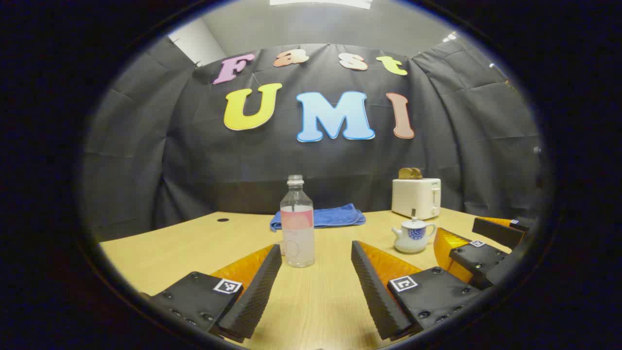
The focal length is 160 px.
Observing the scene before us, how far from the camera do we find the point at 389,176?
68.3 cm

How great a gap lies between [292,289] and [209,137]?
2.927 feet

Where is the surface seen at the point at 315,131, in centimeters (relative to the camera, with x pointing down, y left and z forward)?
(-24.2, -1.3, 69.0)

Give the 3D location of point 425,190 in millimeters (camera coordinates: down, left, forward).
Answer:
(54, -403, 445)

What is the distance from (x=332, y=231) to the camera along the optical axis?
19.18 inches

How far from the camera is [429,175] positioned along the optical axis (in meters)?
0.674

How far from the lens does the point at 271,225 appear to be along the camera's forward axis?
51.1 cm

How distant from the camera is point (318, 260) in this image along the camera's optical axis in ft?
0.977

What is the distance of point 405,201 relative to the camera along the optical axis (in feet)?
1.819

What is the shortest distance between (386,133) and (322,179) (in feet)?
1.354

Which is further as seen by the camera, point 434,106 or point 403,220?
point 434,106

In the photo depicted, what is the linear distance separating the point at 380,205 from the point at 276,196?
19.61 inches

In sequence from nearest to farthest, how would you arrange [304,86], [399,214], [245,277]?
[245,277] → [399,214] → [304,86]

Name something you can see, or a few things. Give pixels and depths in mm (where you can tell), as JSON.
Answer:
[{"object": "clear water bottle", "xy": [297, 223]}, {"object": "teapot", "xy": [413, 236], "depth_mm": 256}]

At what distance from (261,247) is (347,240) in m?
0.240

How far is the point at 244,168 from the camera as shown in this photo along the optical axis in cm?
70.5

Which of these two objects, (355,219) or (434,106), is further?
(434,106)

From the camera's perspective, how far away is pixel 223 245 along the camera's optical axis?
34.6 centimetres
